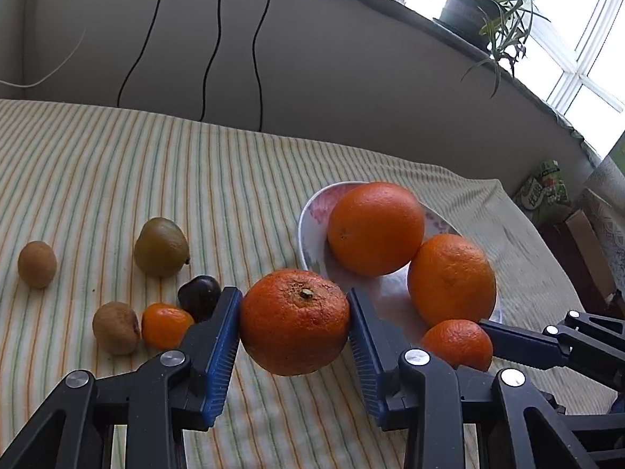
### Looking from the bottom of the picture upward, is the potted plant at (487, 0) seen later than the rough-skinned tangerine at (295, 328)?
Yes

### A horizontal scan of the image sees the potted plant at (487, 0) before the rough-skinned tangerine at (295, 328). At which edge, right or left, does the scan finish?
Left

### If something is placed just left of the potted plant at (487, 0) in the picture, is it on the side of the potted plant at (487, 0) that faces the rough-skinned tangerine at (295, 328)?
Yes

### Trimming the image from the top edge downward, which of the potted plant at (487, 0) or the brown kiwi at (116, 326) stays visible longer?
The brown kiwi

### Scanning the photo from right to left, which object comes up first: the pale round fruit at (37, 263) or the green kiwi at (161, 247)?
The green kiwi

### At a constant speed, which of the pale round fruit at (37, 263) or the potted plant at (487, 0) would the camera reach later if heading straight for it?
The potted plant

